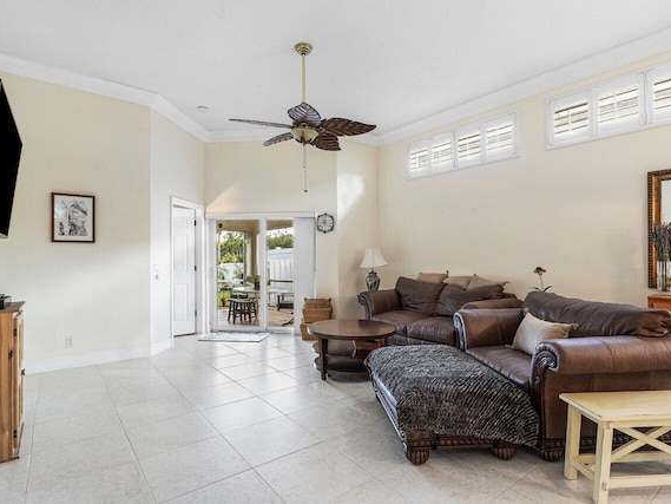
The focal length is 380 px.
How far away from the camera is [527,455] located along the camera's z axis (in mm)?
2401

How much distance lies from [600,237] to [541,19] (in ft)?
7.12

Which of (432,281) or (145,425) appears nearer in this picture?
(145,425)

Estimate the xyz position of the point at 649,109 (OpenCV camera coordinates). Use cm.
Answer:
(297, -135, 351)

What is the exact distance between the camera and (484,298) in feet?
14.3

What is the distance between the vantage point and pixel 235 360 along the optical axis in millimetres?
4656

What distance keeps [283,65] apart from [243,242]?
124 inches

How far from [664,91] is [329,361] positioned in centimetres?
417

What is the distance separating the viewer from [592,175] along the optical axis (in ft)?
12.8

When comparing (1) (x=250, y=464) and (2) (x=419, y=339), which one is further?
(2) (x=419, y=339)

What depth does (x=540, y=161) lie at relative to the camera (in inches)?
172

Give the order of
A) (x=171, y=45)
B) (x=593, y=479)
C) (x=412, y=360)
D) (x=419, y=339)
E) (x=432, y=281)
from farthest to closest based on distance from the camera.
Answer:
(x=432, y=281) → (x=419, y=339) → (x=171, y=45) → (x=412, y=360) → (x=593, y=479)

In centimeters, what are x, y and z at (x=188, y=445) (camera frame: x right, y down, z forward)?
(-99, 131, 260)

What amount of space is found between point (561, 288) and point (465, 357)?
1920 millimetres

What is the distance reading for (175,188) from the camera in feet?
18.0

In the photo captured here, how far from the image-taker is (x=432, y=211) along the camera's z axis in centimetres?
565

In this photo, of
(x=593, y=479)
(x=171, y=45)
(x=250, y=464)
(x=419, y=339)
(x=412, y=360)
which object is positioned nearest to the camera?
(x=593, y=479)

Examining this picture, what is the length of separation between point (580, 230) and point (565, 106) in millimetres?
1399

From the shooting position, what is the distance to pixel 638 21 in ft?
10.5

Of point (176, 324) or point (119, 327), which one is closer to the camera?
point (119, 327)

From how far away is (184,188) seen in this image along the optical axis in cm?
571

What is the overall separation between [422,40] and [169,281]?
4343 mm

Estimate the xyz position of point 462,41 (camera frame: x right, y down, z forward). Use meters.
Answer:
(1.20, -1.98, 3.54)
